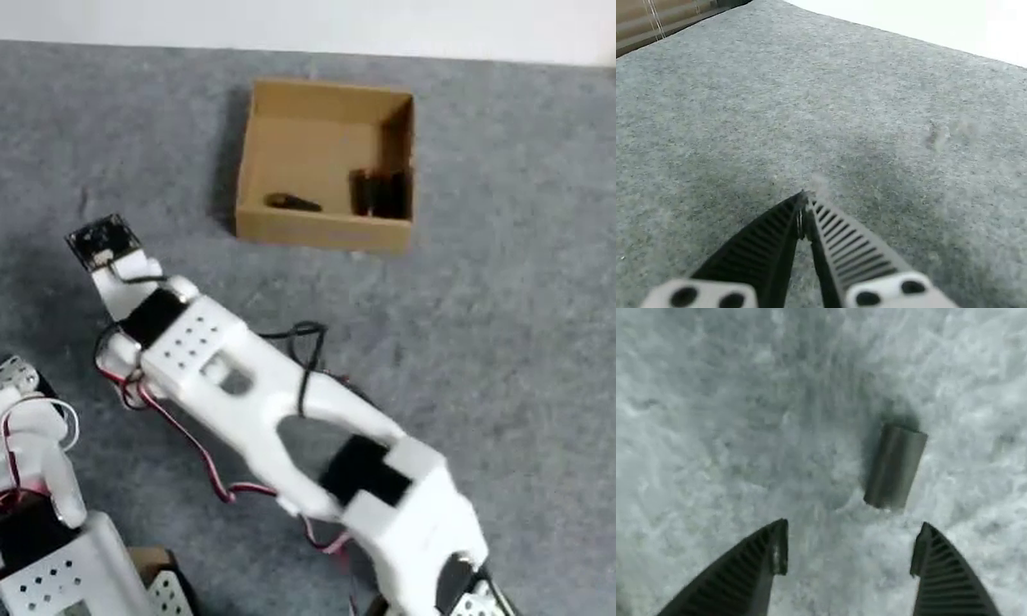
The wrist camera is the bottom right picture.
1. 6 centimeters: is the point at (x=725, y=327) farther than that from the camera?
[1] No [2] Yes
[2]
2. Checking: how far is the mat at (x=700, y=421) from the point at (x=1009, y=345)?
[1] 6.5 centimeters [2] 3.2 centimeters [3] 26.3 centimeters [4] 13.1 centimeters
[4]
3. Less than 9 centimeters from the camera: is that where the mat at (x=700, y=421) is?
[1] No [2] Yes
[1]
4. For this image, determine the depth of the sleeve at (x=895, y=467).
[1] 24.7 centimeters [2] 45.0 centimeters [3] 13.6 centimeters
[3]
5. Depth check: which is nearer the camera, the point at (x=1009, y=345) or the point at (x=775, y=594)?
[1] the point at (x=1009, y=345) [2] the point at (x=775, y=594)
[1]
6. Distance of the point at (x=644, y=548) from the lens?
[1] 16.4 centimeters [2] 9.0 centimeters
[1]
